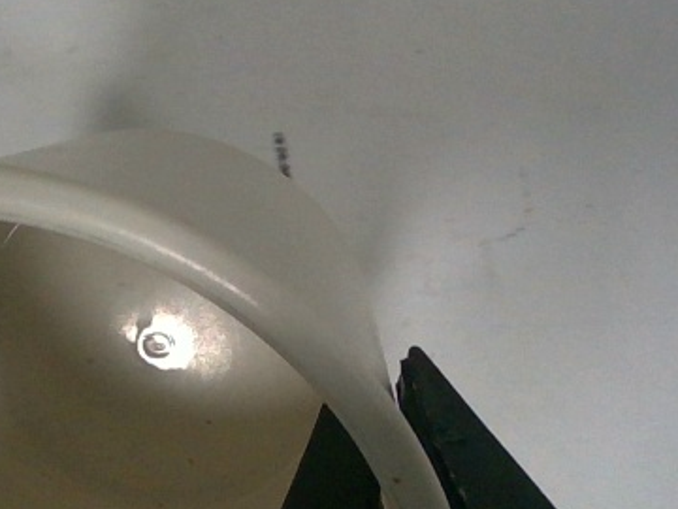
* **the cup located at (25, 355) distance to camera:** 15.5 centimetres
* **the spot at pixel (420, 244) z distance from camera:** 19.4 centimetres
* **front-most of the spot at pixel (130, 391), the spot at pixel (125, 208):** the spot at pixel (125, 208)
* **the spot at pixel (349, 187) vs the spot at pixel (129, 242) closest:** the spot at pixel (129, 242)
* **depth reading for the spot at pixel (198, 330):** 16.1 centimetres
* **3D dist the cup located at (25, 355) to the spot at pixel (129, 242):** 10.8 centimetres
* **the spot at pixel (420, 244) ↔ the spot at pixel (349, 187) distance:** 2.3 centimetres
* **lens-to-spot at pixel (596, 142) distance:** 18.9 centimetres
